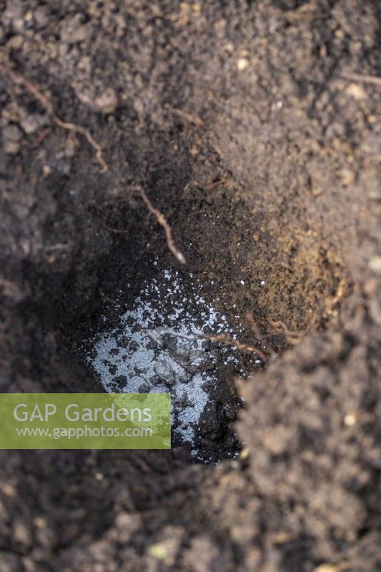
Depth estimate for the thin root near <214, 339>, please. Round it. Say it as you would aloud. Sixty-one centimetres.
